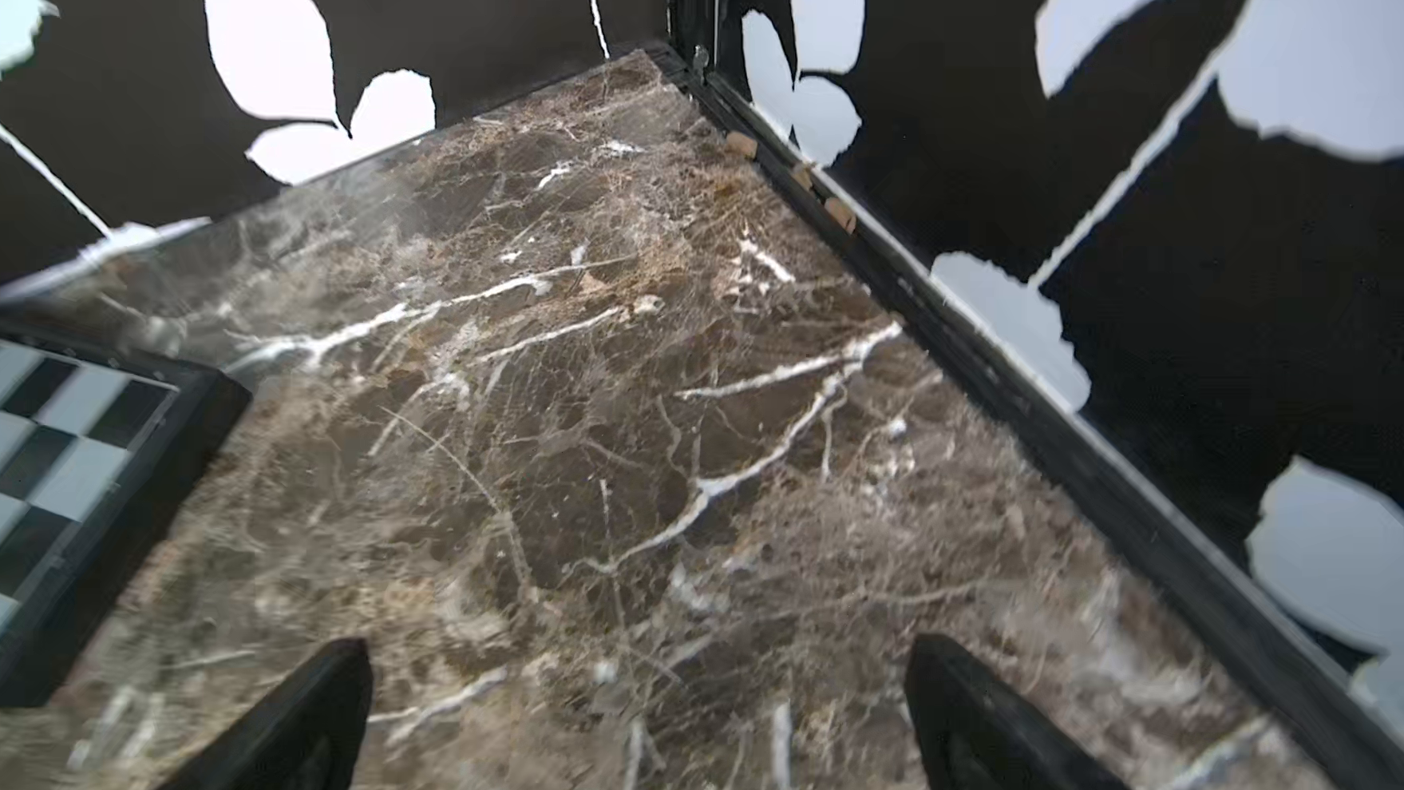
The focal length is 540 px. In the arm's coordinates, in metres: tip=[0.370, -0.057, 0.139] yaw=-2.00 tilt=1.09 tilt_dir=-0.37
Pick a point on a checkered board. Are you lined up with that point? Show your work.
Checkered board: pixel (12, 430)
Where the gripper would land if lowered vertically: (673, 719)
Error right in the image ~ -0.321 m
Error up in the image ~ 0.109 m
Image right, in the arm's axes = (cos(yaw), sin(yaw)) = (cos(-2.00), sin(-2.00)) = (-0.416, -0.909)
Image up, in the arm's axes = (-sin(yaw), cos(yaw)) = (0.909, -0.416)
Move = error right * image right + error up * image up = -0.321 * (-0.416, -0.909) + 0.109 * (0.909, -0.416) = (0.233, 0.246) m
Goal = tip + move = (0.370, -0.057) + (0.233, 0.246) = (0.603, 0.189) m
Length of the move = sqrt(0.233**2 + 0.246**2) = 0.339 m
Lined up (within 0.02 m)? 0.339 >= 0.02, so no
